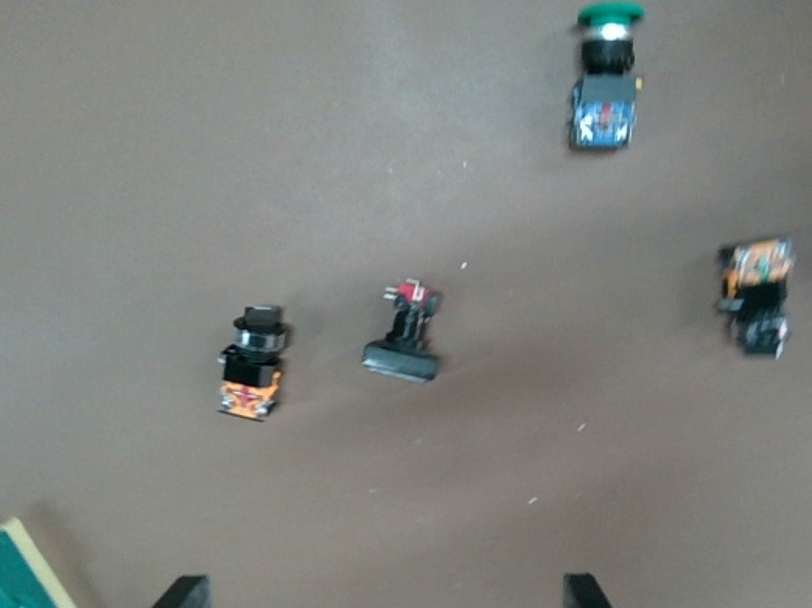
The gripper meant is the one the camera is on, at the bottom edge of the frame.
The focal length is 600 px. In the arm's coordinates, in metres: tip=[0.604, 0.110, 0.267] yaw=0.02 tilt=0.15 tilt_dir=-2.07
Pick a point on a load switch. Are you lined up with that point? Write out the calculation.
Load switch: pixel (3, 597)
Going straight down, the gripper lands at: (433, 375)
Gap right in the image ~ -0.322 m
Gap up in the image ~ -0.171 m
Image right, in the arm's axes = (cos(yaw), sin(yaw)) = (cos(0.02), sin(0.02)) = (1.000, 0.020)
Image up, in the arm's axes = (-sin(yaw), cos(yaw)) = (-0.020, 1.000)
Move = gap right * image right + gap up * image up = -0.322 * (1.000, 0.020) + (-0.171) * (-0.020, 1.000) = (-0.319, -0.177) m
Target = tip + move = (0.604, 0.110) + (-0.319, -0.177) = (0.285, -0.067) m
Length of the move = sqrt((-0.319)**2 + (-0.177)**2) = 0.365 m
Lined up (within 0.02 m)? 0.365 >= 0.02, so no
